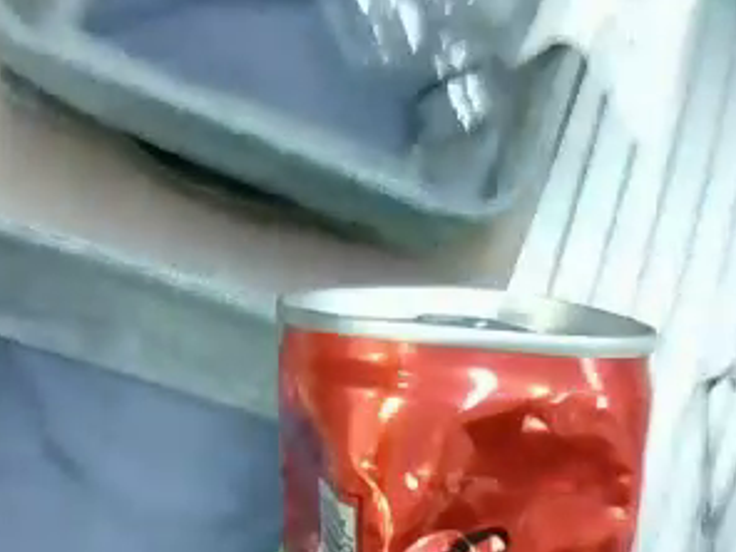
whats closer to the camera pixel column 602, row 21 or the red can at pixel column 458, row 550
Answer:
The red can at pixel column 458, row 550.
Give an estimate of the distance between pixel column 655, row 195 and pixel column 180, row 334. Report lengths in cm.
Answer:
37.5 cm.
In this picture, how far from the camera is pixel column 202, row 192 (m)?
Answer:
0.393 m.
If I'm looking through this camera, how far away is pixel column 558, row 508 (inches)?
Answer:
3.9 in.
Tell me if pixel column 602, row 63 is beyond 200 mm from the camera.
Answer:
Yes.
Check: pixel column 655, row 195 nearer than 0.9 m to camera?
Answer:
Yes.
